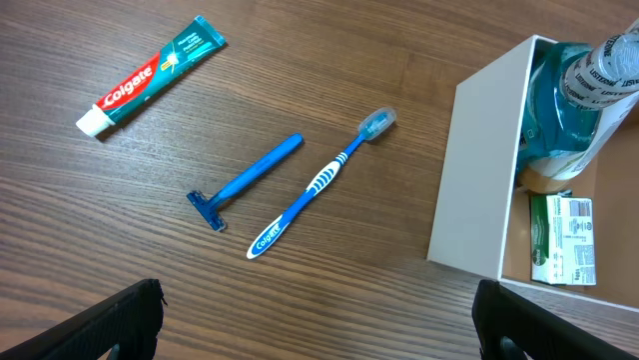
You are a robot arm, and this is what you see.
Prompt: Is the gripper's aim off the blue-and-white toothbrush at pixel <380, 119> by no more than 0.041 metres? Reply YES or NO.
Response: NO.

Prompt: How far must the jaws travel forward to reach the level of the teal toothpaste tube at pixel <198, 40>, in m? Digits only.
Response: 0.247

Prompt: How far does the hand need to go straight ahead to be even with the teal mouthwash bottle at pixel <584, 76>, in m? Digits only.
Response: 0.125

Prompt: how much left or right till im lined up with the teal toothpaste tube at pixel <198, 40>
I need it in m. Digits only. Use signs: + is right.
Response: -0.110

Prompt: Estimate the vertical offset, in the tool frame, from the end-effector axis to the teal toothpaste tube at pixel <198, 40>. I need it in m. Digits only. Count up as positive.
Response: 0.058

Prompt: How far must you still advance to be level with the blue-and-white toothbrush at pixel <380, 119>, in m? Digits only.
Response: 0.225

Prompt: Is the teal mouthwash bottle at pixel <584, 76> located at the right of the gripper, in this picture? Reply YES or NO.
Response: YES.

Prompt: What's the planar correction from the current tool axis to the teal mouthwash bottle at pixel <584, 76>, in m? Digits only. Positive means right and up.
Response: 0.155, 0.045

